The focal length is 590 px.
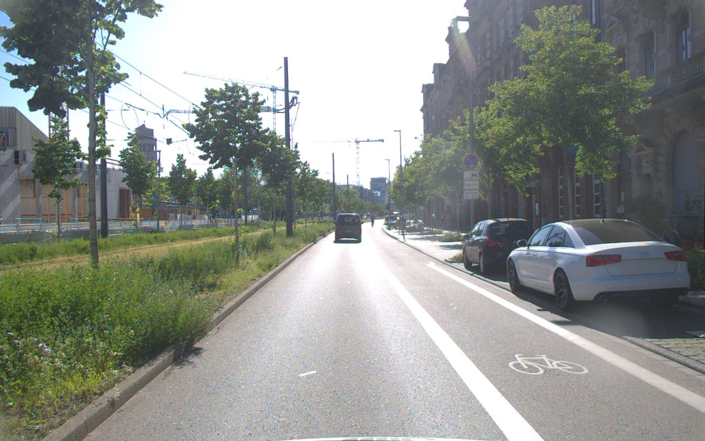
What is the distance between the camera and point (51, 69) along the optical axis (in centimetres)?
702

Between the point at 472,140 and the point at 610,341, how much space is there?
19.9 m

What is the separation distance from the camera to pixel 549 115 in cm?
1710

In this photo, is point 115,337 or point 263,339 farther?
point 263,339

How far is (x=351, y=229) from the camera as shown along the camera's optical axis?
3871 centimetres

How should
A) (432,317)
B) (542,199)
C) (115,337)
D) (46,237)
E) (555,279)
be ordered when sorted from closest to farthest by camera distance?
1. (115,337)
2. (432,317)
3. (555,279)
4. (46,237)
5. (542,199)

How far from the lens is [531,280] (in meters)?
11.8

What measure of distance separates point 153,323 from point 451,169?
30.0 meters

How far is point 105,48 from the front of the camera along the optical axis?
751 centimetres

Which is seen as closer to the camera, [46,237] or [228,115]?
[228,115]

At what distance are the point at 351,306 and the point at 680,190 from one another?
15758 millimetres

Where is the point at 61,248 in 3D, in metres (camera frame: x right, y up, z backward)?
(-12.05, -1.21, -24.07)

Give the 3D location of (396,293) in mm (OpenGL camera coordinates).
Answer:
(777, -1503, -12242)

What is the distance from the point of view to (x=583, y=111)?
17228mm

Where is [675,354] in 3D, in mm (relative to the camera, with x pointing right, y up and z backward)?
(3582, -1483, -6704)

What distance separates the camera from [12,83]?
21.0 ft

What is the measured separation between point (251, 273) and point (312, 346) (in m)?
7.93

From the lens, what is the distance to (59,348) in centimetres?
531

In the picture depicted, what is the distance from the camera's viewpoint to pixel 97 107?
24.7 feet

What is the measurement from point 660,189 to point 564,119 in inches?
252

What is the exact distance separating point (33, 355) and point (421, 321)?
5.27 metres

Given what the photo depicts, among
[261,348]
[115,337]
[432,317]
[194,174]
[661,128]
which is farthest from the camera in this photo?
[194,174]

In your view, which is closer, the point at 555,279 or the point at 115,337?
the point at 115,337
